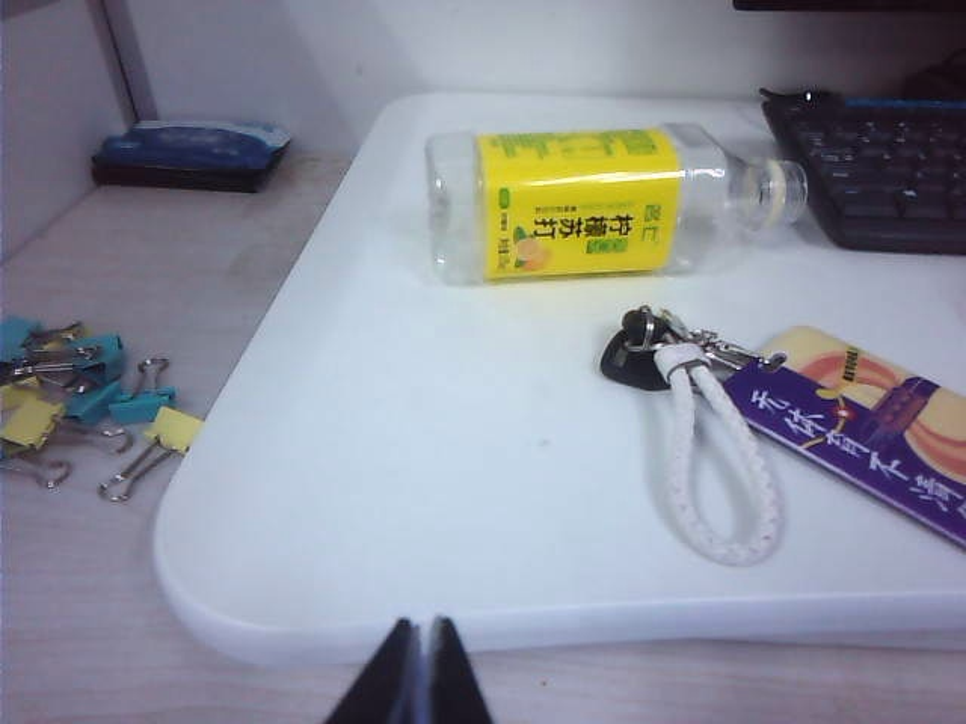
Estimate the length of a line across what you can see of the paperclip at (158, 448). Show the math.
Real size ≈ 4.7 cm
Edge pixels: (117, 501), (185, 415)
Apparent size = sqrt((185 - 117)^2 + (501 - 415)^2) = 110 px
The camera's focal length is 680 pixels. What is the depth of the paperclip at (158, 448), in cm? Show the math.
Distance = focal length * real size / apparent size = 680 * 4.7 / 110 = 29.1 cm
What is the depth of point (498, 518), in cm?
20.9
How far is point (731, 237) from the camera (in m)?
0.328
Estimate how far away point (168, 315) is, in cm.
39.3
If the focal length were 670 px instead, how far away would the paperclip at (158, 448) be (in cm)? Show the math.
Distance = focal length * real size / apparent size = 670 * 4.7 / 110 = 28.6 cm
